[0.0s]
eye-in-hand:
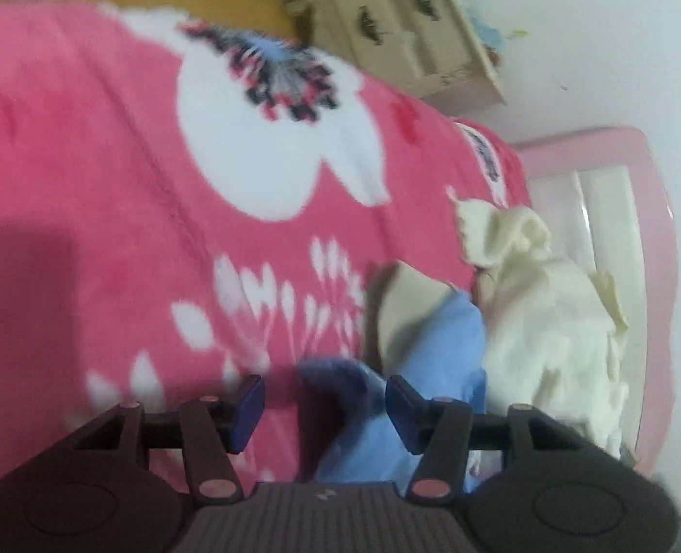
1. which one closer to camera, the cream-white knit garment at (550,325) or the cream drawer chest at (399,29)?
The cream-white knit garment is closer to the camera.
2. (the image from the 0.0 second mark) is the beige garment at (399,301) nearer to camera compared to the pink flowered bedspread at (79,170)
no
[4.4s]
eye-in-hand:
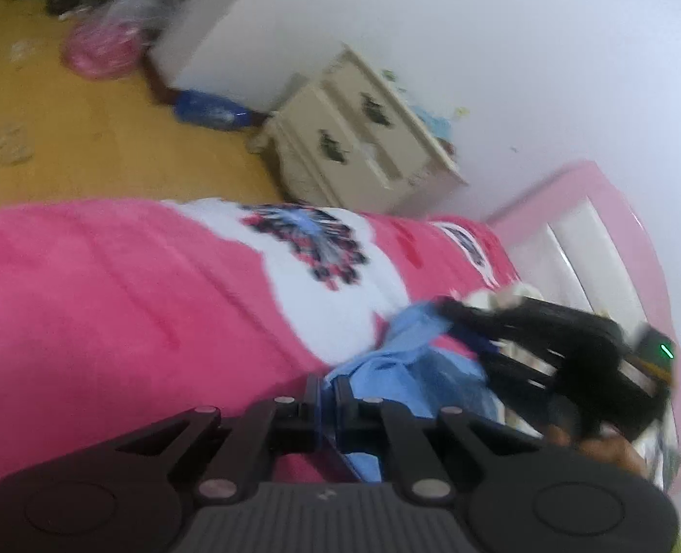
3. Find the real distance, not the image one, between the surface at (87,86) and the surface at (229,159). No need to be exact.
55 centimetres
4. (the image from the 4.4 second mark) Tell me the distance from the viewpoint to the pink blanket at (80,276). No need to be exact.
About 12 centimetres.
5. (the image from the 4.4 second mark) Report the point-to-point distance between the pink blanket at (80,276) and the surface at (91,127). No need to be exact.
It comes to 91 centimetres.
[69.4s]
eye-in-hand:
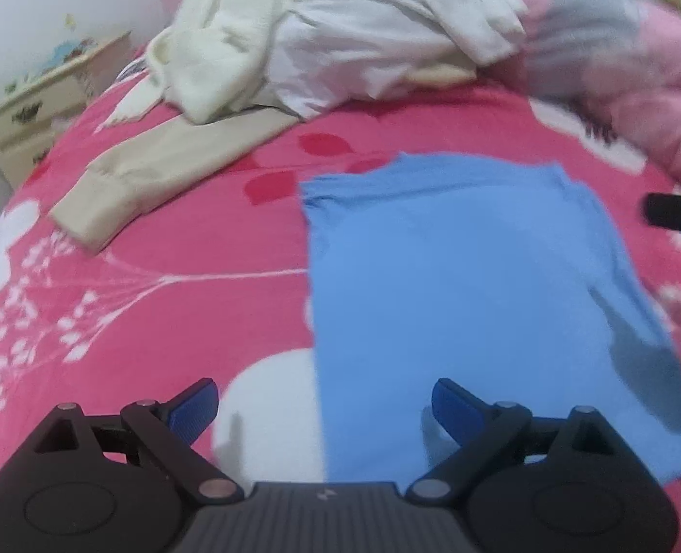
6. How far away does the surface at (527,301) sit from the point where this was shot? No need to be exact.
Approximately 21 centimetres.
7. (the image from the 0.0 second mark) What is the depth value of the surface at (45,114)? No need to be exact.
I'd say 8 centimetres.
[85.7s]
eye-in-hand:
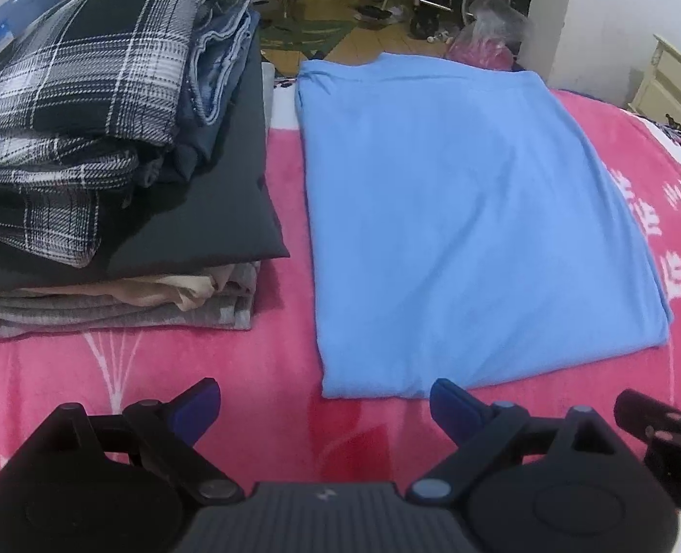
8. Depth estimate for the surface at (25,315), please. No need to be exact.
That's 16 centimetres.
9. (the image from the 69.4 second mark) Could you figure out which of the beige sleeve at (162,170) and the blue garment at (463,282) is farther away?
That would be the beige sleeve.
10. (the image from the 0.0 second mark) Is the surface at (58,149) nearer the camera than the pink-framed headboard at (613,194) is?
yes
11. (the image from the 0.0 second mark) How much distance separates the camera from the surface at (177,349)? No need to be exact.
Roughly 12 centimetres from the viewpoint.
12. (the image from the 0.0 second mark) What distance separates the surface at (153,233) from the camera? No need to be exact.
It's 12 centimetres away.
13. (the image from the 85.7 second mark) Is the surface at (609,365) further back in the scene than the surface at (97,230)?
yes
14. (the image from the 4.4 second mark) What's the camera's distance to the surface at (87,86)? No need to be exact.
The camera is 76 centimetres from the surface at (87,86).
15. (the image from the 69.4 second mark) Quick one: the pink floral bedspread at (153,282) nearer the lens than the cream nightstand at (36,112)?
yes
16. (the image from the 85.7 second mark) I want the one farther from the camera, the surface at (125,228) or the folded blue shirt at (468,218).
The folded blue shirt at (468,218), I'd say.
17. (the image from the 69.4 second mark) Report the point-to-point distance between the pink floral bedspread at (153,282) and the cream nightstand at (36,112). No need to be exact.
Roughly 112 centimetres.
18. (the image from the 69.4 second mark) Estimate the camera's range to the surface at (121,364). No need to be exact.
The camera is 21 centimetres from the surface at (121,364).
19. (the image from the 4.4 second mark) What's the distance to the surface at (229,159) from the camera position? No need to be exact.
Close to 110 centimetres.
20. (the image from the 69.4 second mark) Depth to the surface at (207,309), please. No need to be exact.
That's 23 centimetres.
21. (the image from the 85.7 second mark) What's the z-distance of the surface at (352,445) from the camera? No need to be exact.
Roughly 17 centimetres from the viewpoint.
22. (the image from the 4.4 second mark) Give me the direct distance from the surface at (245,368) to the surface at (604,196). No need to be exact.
They're about 133 centimetres apart.
